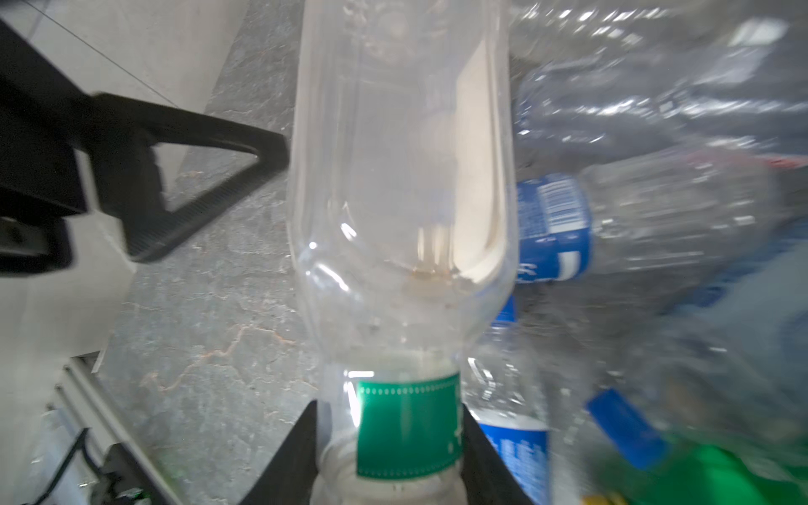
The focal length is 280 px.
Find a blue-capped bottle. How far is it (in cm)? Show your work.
Location: (680, 205)
Edge pixels: (638, 157), (652, 268)
Size in the image = √((652 - 638)² + (268 - 157)²) = 112 px
Actual size ≈ 5.7 cm
Distance = focal length · actual size / size in the image = 280 · 5.7 / 112 = 14.2 cm
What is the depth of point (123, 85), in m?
0.459
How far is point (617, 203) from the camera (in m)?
0.148
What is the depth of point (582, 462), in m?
0.175
